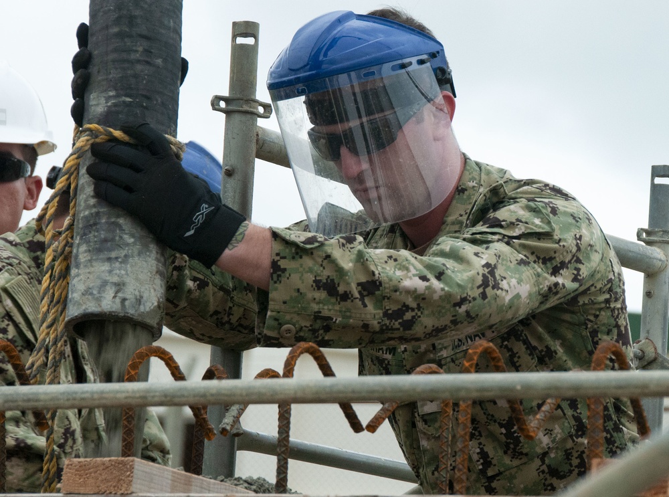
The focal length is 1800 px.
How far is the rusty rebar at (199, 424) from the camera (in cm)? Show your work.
Opposite edges: (217, 364), (194, 474)
True size ~ 30.5 cm
Size in the image = sqrt((217 - 194)**2 + (474 - 364)**2) = 112 px
Distance from the camera = focal length * true size / size in the image = 1800 * 30.5 / 112 = 490.2 cm
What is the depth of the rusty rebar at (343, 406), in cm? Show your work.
Opposite edges: (291, 349), (285, 492)
True size ~ 32.1 cm
Size in the image = sqrt((291 - 285)**2 + (492 - 349)**2) = 143 px
Distance from the camera = focal length * true size / size in the image = 1800 * 32.1 / 143 = 404.1 cm
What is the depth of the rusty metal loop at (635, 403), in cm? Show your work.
Opposite edges: (604, 341), (604, 463)
True size ~ 25.9 cm
Size in the image = 463 - 341 = 122 px
Distance from the camera = focal length * true size / size in the image = 1800 * 25.9 / 122 = 382.1 cm
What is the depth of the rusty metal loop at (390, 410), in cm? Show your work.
Opposite edges: (372, 417), (464, 492)
True size ~ 27.1 cm
Size in the image = sqrt((464 - 372)**2 + (492 - 417)**2) = 119 px
Distance from the camera = focal length * true size / size in the image = 1800 * 27.1 / 119 = 409.9 cm
